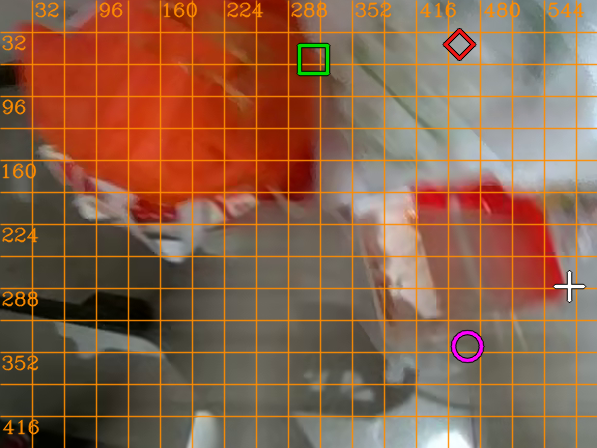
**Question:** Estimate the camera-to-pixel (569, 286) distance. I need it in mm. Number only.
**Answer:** 766

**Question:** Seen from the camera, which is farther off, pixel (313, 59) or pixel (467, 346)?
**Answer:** pixel (467, 346)

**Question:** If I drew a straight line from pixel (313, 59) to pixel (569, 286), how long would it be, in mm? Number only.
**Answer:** 403

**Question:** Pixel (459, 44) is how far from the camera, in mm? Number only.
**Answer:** 599

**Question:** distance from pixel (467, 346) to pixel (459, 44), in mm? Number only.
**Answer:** 355

